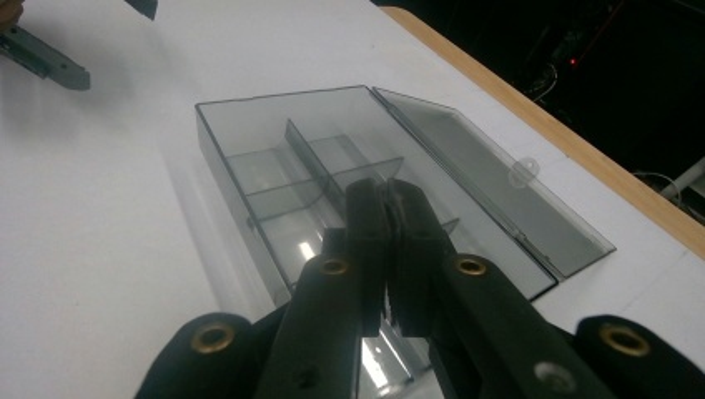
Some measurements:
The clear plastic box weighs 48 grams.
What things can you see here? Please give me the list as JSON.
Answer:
["black gripper", "clear plastic compartment box", "open lid", "white tabletop", "wooden table edge", "cables", "small red light", "partly visible grey-green tool"]
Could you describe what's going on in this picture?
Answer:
A black gripper reaches over a clear plastic box with dividers, which sits open on a white surface with a wooden edge. Part of another gripper-like tool shows at the top left, and the background beyond the table is dark with some cables.
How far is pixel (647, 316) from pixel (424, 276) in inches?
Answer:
9.5 inches
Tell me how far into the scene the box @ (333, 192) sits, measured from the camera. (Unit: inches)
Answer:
8.9 inches
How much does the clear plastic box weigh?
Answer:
48 grams
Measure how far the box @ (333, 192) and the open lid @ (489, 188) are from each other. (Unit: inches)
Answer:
5.3 inches
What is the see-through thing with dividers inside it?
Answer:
It is a clear plastic compartment box with its lid open.
